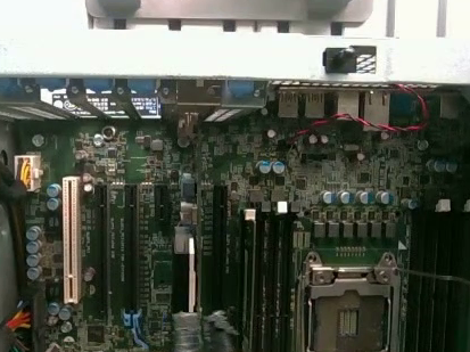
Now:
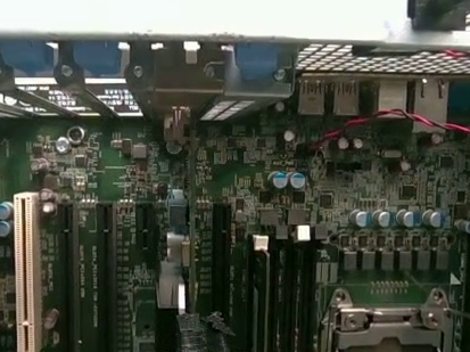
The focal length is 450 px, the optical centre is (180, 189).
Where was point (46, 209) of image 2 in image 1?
[86, 189]
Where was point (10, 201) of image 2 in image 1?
[59, 182]
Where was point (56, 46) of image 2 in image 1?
[114, 79]
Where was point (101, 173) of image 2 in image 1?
[128, 162]
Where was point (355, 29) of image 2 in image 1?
[293, 71]
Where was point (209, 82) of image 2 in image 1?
[211, 98]
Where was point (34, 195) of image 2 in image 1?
[77, 178]
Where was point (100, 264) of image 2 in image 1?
[127, 232]
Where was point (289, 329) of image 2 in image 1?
[273, 284]
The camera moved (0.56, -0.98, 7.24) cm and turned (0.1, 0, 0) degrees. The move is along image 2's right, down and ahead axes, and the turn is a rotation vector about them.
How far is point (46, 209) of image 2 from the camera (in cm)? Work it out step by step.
Same point in image 1: (86, 189)
Lens distortion: small
Without the rotation = (86, 189) rotated by (-0.1, 0, 0) degrees = (86, 190)
Shift in x = 86 − 46 = 40 px
Pixels from centre = 86 − 180 = -94 px
Depth = (focal length × move right − pixels from centre × move ahead) ÷ shift = (450 × 0.56 − (-94) × 7.24) ÷ 40 = (252 − (-680.56)) ÷ 40 = 932.56 ÷ 40 = 23.3 cm
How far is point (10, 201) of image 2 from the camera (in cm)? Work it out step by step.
Same point in image 1: (59, 182)
Lens distortion: small
Without the rotation = (59, 182) rotated by (-0.1, 0, 0) degrees = (59, 183)
Shift in x = 59 − 10 = 49 px
Pixels from centre = 59 − 180 = -121 px
Depth = (focal length × move right − pixels from centre × move ahead) ÷ shift = (450 × 0.56 − (-121) × 7.24) ÷ 49 = (252 − (-876.04)) ÷ 49 = 1128.04 ÷ 49 = 23.0 cm
